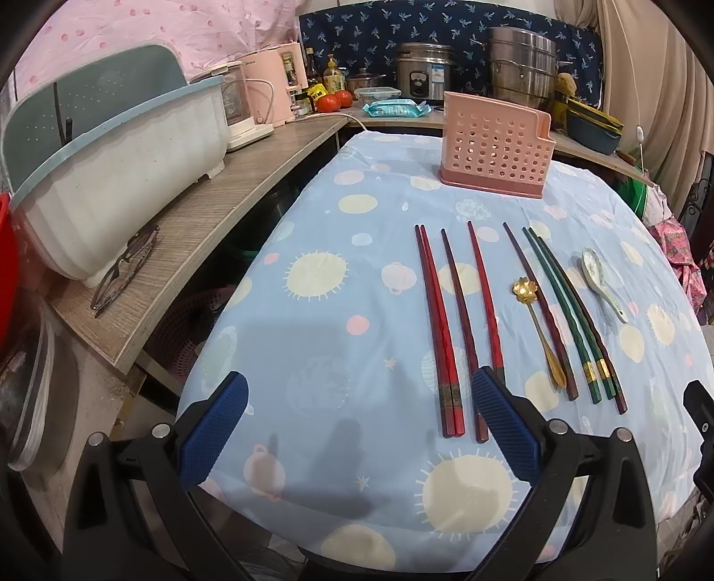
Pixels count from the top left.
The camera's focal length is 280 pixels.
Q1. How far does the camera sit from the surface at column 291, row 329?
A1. 0.237 m

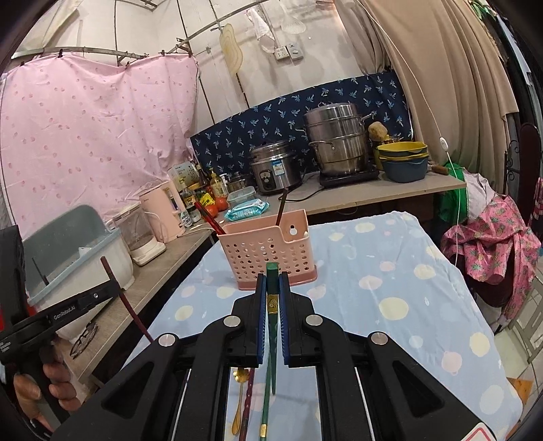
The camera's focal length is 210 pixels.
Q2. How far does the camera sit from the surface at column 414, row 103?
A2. 0.807 m

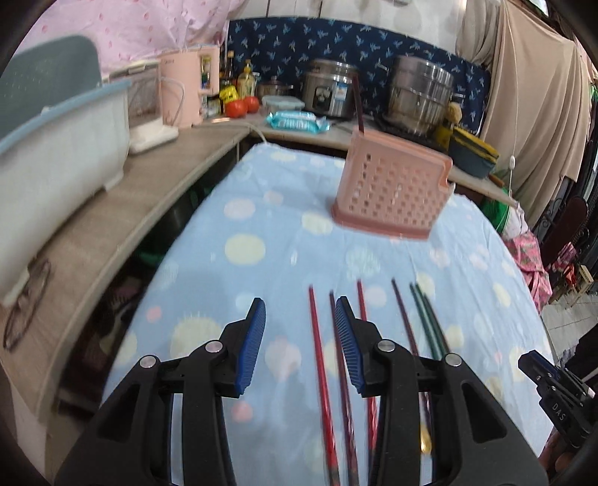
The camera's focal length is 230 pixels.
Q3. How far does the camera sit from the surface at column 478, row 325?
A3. 0.243 m

